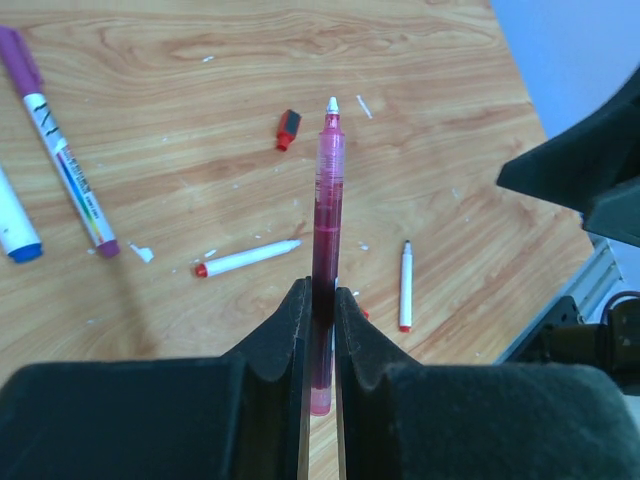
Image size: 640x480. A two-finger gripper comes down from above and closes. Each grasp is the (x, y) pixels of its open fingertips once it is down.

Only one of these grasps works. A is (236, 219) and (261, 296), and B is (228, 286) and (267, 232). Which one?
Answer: A

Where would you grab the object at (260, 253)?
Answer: [[240, 224], [257, 292]]

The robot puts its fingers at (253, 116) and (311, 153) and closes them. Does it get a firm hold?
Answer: Yes

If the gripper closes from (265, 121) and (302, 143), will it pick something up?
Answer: Yes

